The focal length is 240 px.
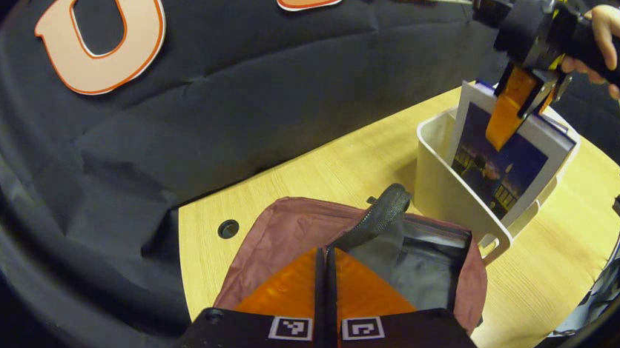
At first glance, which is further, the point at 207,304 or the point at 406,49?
the point at 406,49

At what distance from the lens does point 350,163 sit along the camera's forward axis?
1.873 ft

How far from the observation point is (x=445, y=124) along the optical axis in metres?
0.35

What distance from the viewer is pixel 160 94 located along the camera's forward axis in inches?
12.79

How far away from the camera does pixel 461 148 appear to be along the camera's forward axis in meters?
0.28

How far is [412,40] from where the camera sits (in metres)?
0.43

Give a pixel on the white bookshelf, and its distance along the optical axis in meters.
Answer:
(437,184), 0.341 meters

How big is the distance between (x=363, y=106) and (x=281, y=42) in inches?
11.43

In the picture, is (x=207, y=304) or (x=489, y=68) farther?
(x=489, y=68)

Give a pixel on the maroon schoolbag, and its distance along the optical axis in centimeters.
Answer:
(289, 235), 36.0 centimeters

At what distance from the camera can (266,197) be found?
550 mm

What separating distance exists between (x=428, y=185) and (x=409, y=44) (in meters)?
0.37

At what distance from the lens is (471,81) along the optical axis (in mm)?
687

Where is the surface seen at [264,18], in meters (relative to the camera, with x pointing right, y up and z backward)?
(-0.075, 0.278, -0.294)

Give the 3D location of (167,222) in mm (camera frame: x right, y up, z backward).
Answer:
(-384, -154, -545)

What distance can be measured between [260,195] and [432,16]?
654 millimetres

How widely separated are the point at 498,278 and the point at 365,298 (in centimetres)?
37.3

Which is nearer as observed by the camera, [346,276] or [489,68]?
[346,276]

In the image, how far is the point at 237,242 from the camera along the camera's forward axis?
47.6 centimetres
